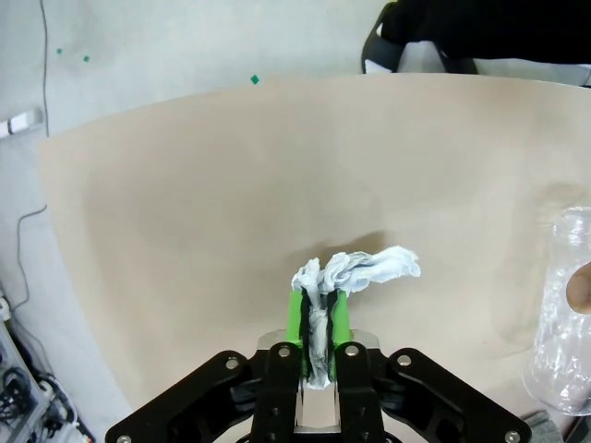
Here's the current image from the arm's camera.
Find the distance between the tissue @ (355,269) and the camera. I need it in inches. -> about 6 inches
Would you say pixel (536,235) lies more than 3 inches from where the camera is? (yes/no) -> yes
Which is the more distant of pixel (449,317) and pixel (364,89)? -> pixel (449,317)
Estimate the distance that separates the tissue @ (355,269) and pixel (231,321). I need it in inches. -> about 3 inches
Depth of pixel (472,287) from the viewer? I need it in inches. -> about 7 inches
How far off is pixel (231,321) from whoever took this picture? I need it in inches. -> about 7 inches
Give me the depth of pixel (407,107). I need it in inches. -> about 6 inches
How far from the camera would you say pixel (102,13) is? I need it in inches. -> about 32 inches
